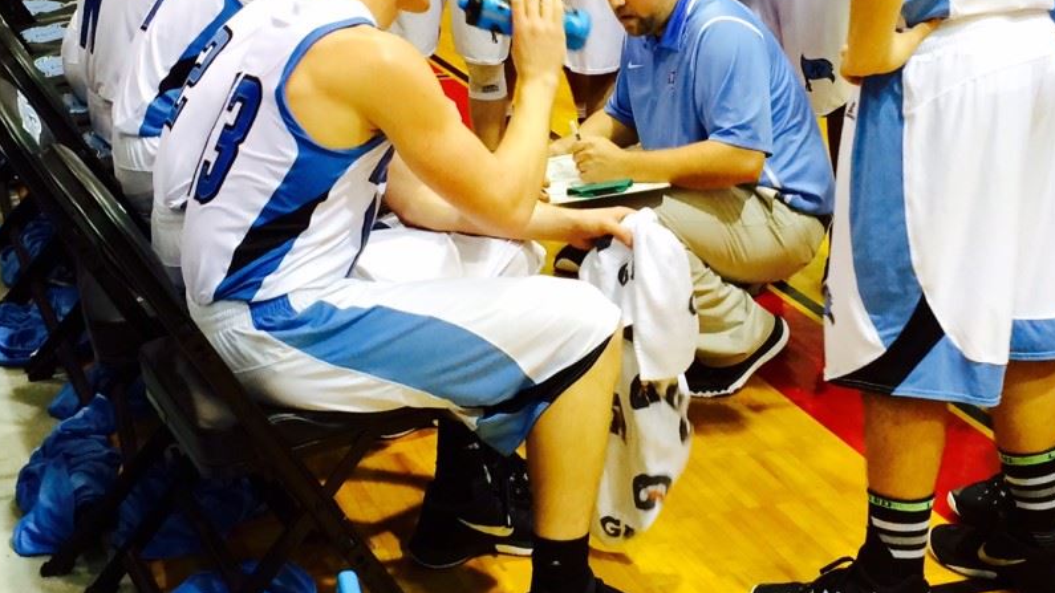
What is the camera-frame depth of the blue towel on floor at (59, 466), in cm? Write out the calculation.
Edges: (114, 414), (12, 547)
True size parallel to the image plane ~ 35.0 cm
Size in the image = sqrt((114 - 12)**2 + (547 - 414)**2) = 168 px
Focal length ~ 1480 px
Depth = focal length * true size / size in the image = 1480 * 35.0 / 168 = 308.3 cm
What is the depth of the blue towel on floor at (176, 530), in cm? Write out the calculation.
Edges: (128, 493), (261, 513)
True size parallel to the image plane ~ 27.3 cm
Size in the image = sqrt((261 - 128)**2 + (513 - 493)**2) = 134 px
Depth = focal length * true size / size in the image = 1480 * 27.3 / 134 = 301.5 cm
